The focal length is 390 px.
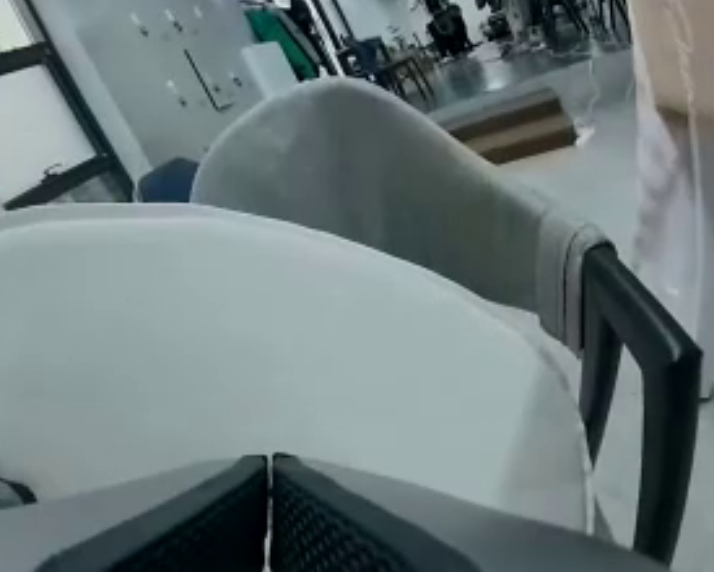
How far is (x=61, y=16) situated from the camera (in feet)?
5.24

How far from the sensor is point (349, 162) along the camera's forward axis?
409 millimetres

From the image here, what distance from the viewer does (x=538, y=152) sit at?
2.08 m

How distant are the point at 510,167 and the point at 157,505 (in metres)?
2.31

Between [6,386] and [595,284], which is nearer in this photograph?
[6,386]

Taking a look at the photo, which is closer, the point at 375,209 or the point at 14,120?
the point at 375,209

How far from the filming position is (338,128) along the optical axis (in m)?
0.40

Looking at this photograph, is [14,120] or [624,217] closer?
[624,217]

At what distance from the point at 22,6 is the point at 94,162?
116.3 cm

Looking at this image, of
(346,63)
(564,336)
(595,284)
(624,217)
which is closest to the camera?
(595,284)

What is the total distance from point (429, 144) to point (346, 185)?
105 millimetres

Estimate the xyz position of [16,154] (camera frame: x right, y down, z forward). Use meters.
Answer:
(-1.837, -0.720, 1.573)

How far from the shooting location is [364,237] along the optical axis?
44.3 cm

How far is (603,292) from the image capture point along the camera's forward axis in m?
0.23

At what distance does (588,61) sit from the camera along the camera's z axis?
2.21 m

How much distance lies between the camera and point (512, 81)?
253.0cm

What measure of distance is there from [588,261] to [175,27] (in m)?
2.45

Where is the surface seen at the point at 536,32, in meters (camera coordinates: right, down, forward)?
(1.938, -2.522, 3.542)

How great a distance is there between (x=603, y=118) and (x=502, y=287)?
92.43 inches

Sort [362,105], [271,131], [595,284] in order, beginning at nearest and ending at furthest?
1. [595,284]
2. [362,105]
3. [271,131]

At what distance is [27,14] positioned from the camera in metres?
1.55

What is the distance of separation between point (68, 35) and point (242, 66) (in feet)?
3.74

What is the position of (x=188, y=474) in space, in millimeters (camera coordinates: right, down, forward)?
(-43, 51, 93)
